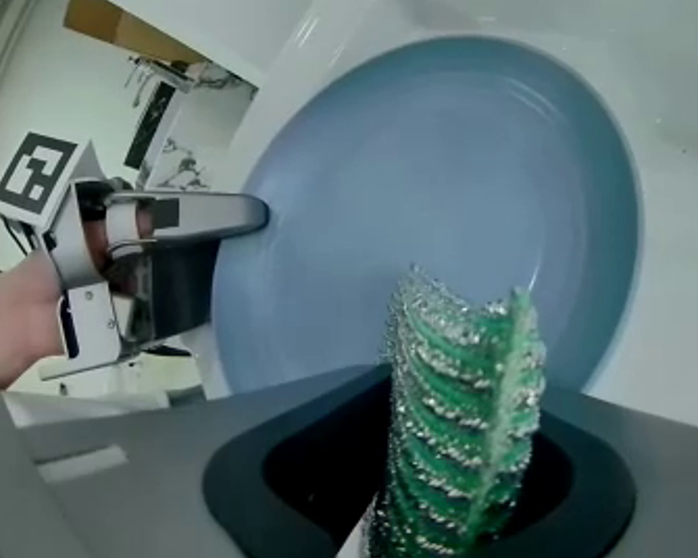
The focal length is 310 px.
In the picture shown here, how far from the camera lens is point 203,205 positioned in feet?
0.658

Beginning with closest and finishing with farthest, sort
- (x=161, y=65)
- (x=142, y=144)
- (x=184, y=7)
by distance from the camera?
(x=184, y=7)
(x=161, y=65)
(x=142, y=144)

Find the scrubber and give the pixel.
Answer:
(459, 404)

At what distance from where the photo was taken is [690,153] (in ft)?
0.406

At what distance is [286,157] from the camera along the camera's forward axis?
22.9 cm

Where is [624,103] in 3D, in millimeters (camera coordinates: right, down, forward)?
(177, -111, 133)

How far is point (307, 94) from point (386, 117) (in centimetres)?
8.4

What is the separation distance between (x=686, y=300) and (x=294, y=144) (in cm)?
30.6

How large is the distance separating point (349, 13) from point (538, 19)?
15.9 cm

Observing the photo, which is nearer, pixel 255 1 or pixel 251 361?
pixel 251 361

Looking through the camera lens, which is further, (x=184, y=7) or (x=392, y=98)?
(x=184, y=7)

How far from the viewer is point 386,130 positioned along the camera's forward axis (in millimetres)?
192

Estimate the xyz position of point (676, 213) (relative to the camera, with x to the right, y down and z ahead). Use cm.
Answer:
(21.8, -3.5, 13.7)

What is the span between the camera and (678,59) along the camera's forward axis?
87mm

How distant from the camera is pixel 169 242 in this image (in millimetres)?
197

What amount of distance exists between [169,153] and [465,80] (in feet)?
2.318

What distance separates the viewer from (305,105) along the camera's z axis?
217 millimetres

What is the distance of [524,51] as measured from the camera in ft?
0.377
